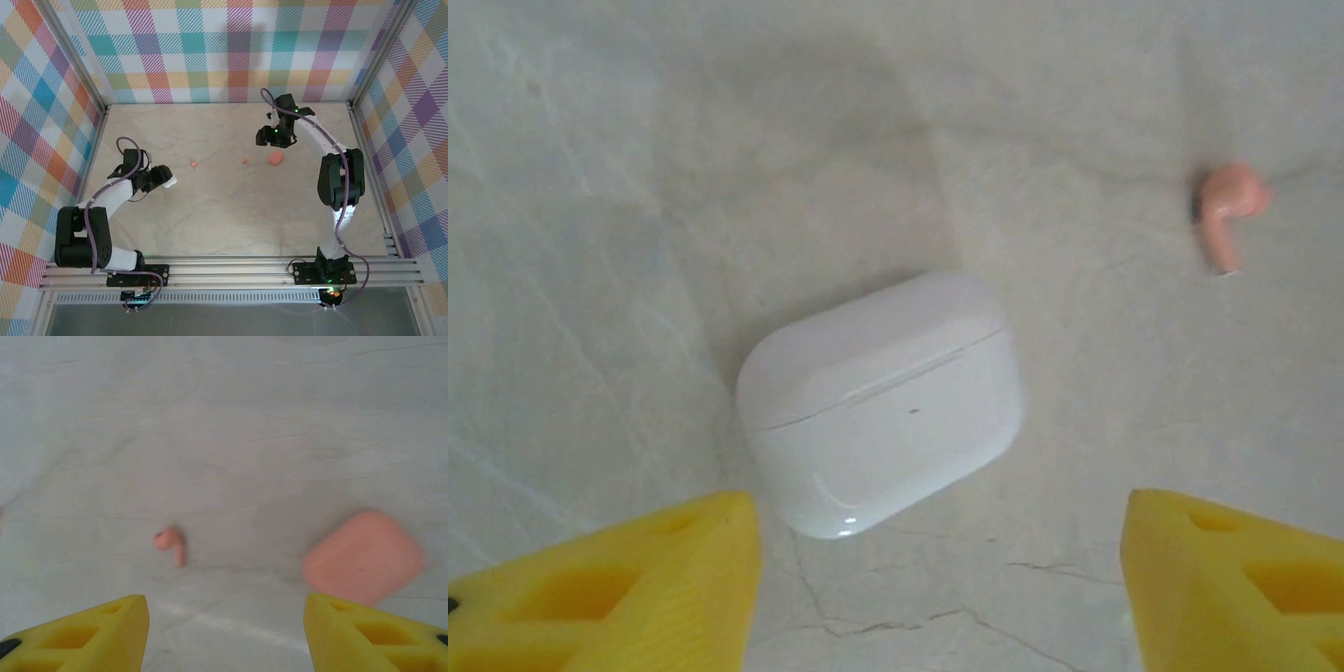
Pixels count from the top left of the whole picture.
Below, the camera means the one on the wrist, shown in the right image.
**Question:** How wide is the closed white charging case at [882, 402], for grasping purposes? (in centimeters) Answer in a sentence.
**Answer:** Measured across, the closed white charging case at [882, 402] comes to 5.7 cm.

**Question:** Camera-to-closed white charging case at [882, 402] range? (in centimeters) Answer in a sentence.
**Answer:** The closed white charging case at [882, 402] has a depth from the camera of 12.6 cm.

